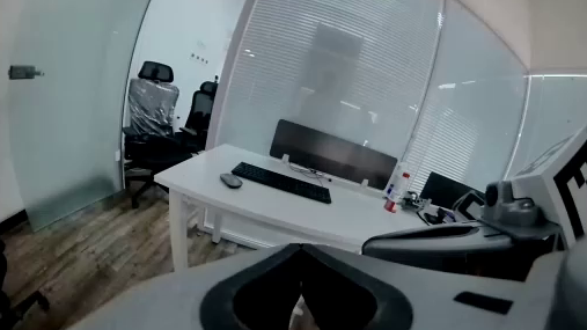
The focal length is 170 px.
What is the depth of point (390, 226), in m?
0.68
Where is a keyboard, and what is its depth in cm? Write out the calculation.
Pixel: (256, 174)
Opposite edges: (235, 167), (330, 197)
Apparent span = √((330 − 235)² + (197 − 167)²) = 100 px
Physical span ≈ 43.3 cm
Depth = focal length × physical span / apparent span = 170 × 43.3 / 100 = 73.6 cm
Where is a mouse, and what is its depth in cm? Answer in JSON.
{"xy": [227, 178], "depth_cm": 61.7}
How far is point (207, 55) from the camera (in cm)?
236.8
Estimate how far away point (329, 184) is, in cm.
95.1
